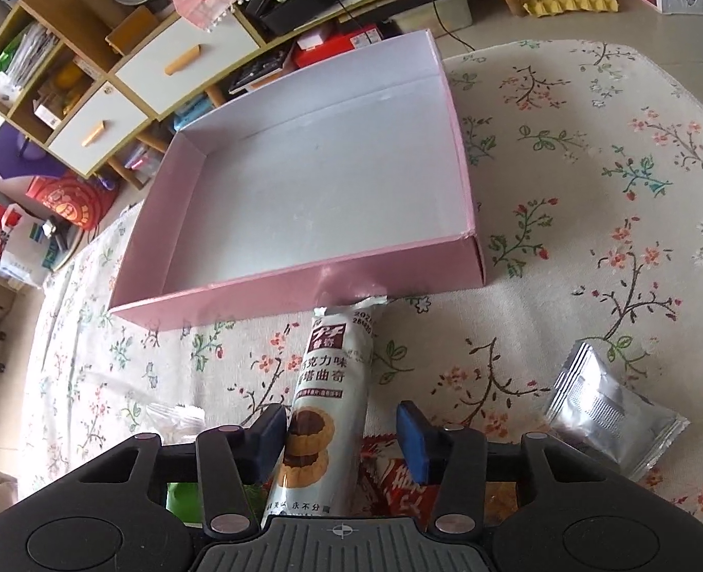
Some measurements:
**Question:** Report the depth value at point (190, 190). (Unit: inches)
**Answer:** 13.0 in.

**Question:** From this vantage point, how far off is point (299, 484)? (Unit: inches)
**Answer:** The camera is 4.8 in from point (299, 484).

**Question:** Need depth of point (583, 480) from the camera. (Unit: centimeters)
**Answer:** Somewhere near 6.6 cm.

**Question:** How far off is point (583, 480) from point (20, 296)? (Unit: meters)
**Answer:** Close to 2.529 m.

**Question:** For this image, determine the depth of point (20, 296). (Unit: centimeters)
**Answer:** Maybe 162.8 cm.

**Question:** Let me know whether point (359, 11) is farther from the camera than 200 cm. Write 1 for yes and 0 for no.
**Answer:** 0

